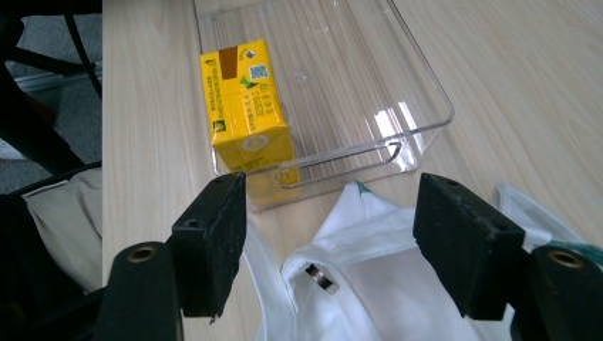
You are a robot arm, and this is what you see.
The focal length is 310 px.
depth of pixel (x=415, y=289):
20.7 centimeters.
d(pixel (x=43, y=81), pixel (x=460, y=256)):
154.6 centimeters.
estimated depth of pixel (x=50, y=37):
128.0 centimeters.
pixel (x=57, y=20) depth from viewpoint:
131.9 centimeters.
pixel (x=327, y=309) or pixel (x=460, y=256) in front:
Pixel (x=460, y=256).
